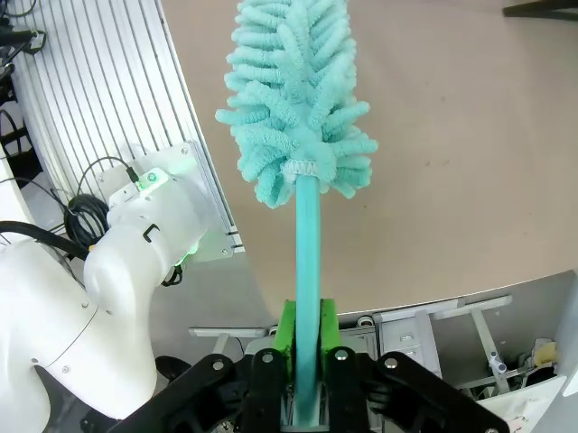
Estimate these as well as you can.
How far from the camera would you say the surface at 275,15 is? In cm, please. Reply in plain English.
The distance from the camera to the surface at 275,15 is 13.0 cm.
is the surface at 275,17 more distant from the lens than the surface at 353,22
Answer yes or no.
No.
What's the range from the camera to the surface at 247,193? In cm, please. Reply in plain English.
The camera is separated from the surface at 247,193 by 43.1 cm.
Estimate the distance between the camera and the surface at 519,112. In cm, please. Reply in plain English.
From where the picture was taken, the surface at 519,112 is about 29.2 cm away.
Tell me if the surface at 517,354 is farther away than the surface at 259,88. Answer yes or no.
Yes.
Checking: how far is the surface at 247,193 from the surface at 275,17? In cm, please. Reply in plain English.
The vector from the surface at 247,193 to the surface at 275,17 has a length of 30.9 cm.
